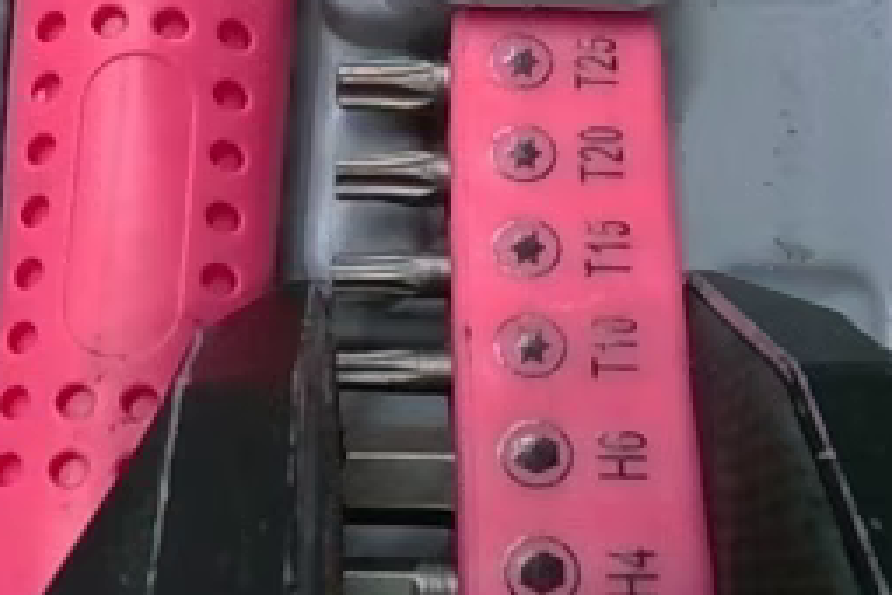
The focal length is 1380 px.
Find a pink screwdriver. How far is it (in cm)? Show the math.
Pixel: (152, 33)
Endpoints: (13, 51), (284, 83)
Span in the image = sqrt((284 - 13)**2 + (83 - 51)**2) = 273 px
Actual span ~ 2.1 cm
Depth = focal length * actual span / span in the image = 1380 * 2.1 / 273 = 10.6 cm
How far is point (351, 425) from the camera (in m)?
0.10
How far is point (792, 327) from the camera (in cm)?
8.6
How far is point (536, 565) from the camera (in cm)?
8.7
